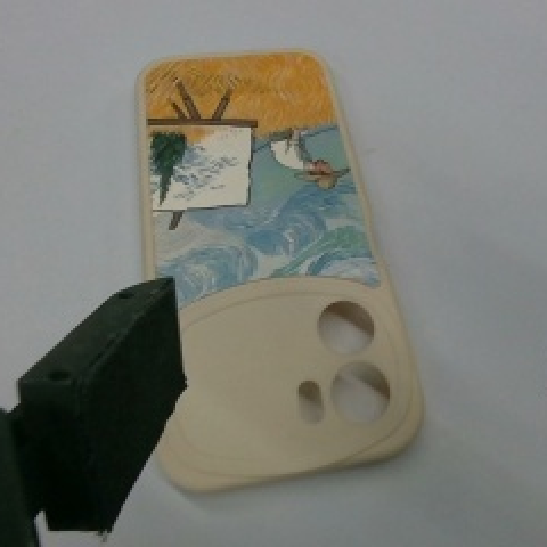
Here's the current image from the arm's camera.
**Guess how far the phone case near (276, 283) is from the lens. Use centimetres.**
approx. 16.6 centimetres

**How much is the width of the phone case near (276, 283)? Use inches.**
approx. 3.2 inches

